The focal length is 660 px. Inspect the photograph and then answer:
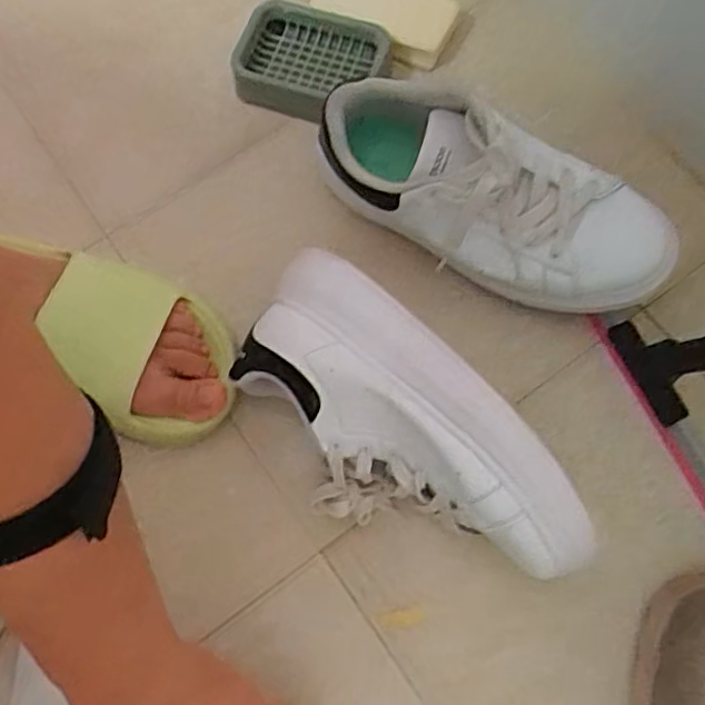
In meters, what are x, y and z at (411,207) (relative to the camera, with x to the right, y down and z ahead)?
(0.040, -0.098, 0.443)

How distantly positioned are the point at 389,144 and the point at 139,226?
0.214 meters

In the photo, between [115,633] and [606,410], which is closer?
[115,633]

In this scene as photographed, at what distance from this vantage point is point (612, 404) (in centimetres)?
47.3

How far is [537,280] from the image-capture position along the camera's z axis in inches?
17.63

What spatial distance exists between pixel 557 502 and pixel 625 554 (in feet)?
0.413

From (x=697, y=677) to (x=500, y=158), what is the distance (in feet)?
1.057

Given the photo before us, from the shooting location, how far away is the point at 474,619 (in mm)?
436

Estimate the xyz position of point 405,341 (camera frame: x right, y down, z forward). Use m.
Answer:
(0.032, -0.006, 0.398)

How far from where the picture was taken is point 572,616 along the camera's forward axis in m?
0.435

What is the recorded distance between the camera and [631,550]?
449mm

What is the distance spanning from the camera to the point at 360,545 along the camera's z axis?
0.451 metres

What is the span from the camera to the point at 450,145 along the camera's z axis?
459mm

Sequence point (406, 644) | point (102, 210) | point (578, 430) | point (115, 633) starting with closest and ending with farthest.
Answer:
point (115, 633), point (406, 644), point (578, 430), point (102, 210)

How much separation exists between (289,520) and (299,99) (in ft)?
1.112

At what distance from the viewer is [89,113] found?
56.0 centimetres

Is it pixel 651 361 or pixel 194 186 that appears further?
pixel 194 186

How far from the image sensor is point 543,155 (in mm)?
440

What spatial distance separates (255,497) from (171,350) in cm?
11.8

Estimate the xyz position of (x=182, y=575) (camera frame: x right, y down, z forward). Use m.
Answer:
(-0.115, 0.152, 0.446)

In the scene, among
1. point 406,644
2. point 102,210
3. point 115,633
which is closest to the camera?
point 115,633

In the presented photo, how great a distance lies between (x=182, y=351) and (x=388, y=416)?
0.515 feet

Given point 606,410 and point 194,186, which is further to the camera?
point 194,186
